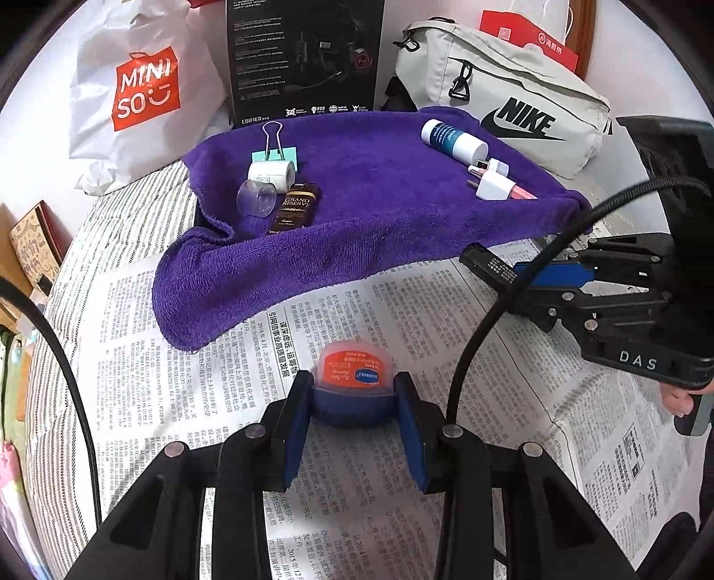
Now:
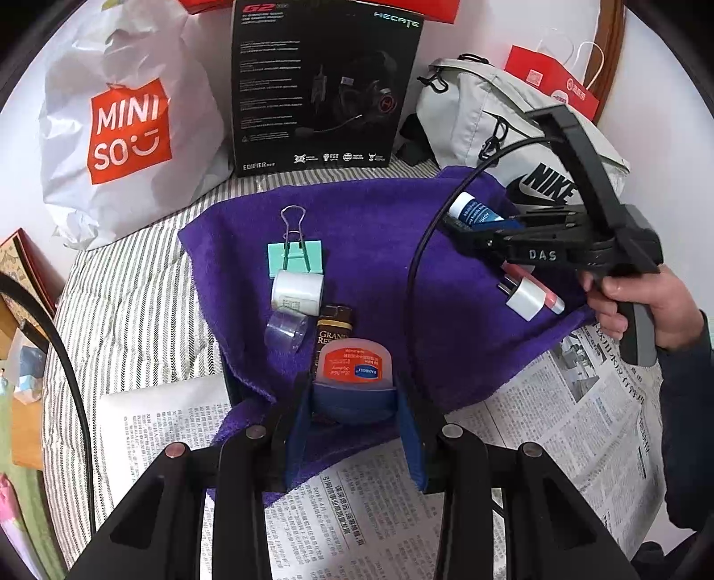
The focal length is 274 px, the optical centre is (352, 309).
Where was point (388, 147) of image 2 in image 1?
[369, 99]
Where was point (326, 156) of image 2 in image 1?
[314, 109]
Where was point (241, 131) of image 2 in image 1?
[238, 91]
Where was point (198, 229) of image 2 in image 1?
[197, 150]
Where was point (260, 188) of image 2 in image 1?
hidden
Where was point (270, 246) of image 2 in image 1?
[254, 154]
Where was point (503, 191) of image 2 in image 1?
[478, 123]
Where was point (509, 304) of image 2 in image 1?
[477, 194]
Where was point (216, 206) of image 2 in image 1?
[214, 137]
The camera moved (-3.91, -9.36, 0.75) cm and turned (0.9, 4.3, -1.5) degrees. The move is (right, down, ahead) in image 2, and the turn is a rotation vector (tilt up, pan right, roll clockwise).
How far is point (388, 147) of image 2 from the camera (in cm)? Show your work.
Same point in image 1: (369, 99)
Lens distortion: too large to triangulate
Estimated depth ≈ 32.7 cm
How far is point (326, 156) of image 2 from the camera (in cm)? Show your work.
Same point in image 1: (314, 109)
Lens distortion: too large to triangulate
Estimated depth ≈ 31.2 cm
